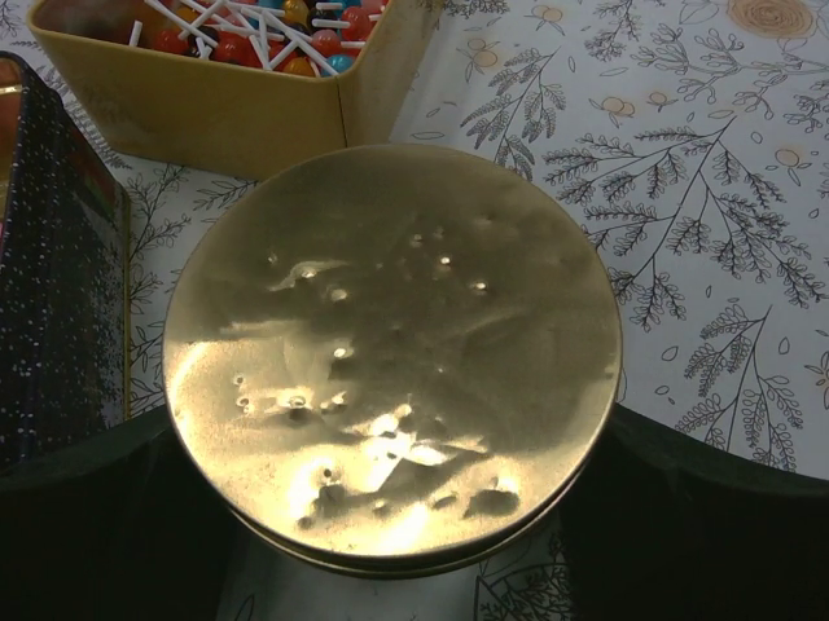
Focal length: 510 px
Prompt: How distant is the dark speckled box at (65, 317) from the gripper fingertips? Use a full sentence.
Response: The gap from the gripper tips to the dark speckled box at (65, 317) is around 8.9 cm.

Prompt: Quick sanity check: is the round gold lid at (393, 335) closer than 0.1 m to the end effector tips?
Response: yep

